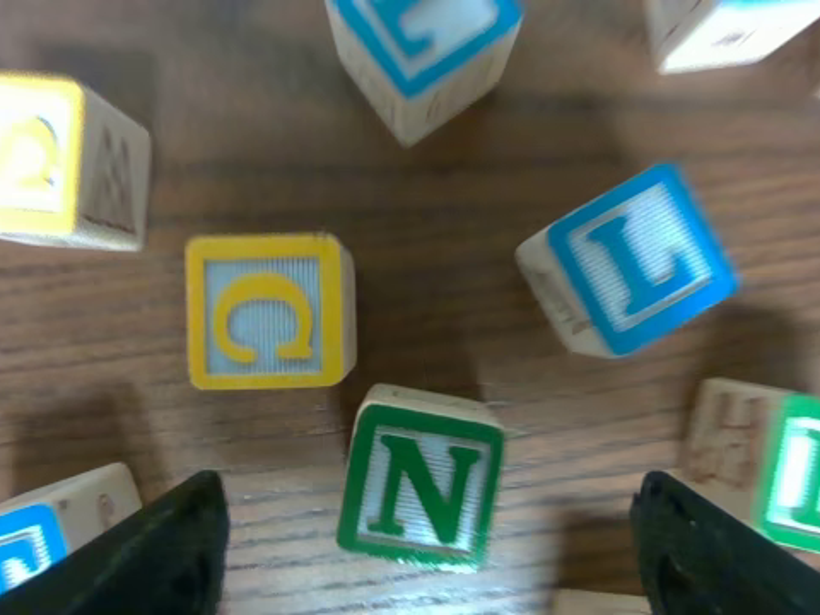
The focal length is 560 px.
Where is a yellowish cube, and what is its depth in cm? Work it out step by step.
Position in the image: (33, 152)
Edges: (25, 242), (38, 76)
Size in pixels = √((38 - 25)² + (242 - 76)²) = 167 px
Actual size ≈ 3.2 cm
Depth = focal length × actual size / size in pixels = 560 × 3.2 / 167 = 10.7 cm
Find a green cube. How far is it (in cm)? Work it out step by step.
Position in the image: (427, 450)
Edges: (349, 465), (495, 493)
Size in pixels = √((495 - 349)² + (493 - 465)²) = 149 px
Actual size ≈ 2.9 cm
Depth = focal length × actual size / size in pixels = 560 × 2.9 / 149 = 10.9 cm
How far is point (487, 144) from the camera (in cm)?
14.0
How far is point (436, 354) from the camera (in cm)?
13.8
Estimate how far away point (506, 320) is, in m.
0.14
